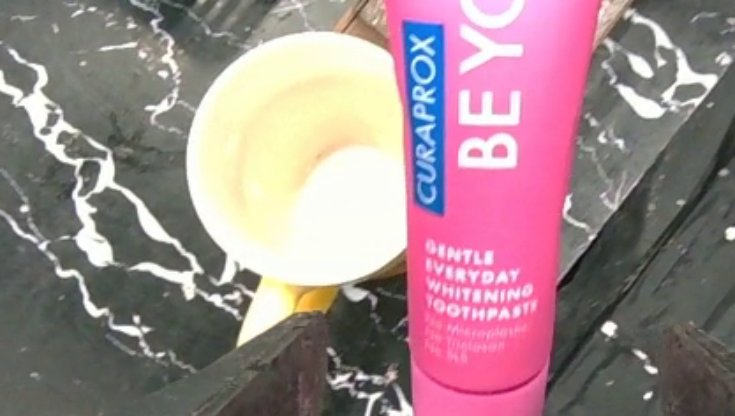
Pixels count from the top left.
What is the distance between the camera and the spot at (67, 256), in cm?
39.0
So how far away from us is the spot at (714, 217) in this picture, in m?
0.356
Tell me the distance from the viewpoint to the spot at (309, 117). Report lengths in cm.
25.6
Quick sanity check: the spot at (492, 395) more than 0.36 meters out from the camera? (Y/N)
N
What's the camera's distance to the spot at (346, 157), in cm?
25.4
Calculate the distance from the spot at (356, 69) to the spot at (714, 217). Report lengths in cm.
20.9
